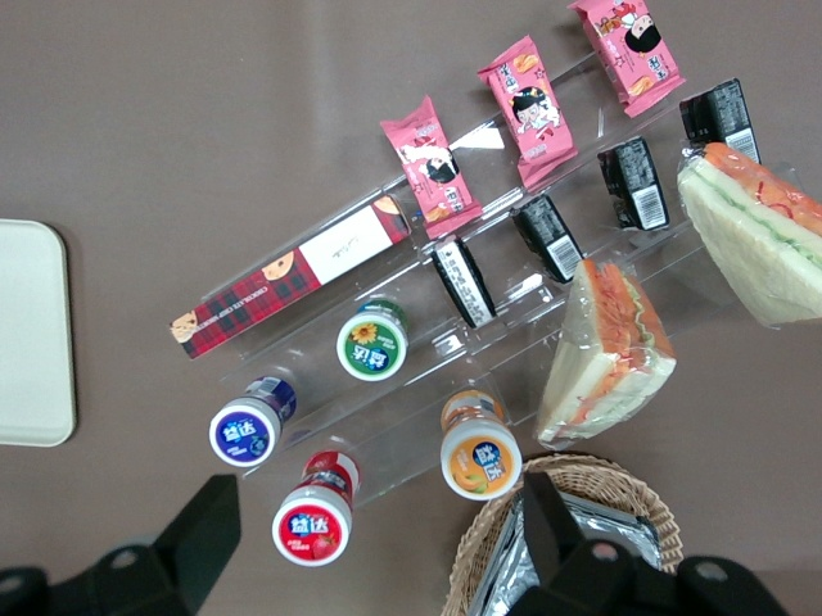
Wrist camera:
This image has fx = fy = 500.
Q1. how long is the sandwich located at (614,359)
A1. Around 0.124 m, longest side.

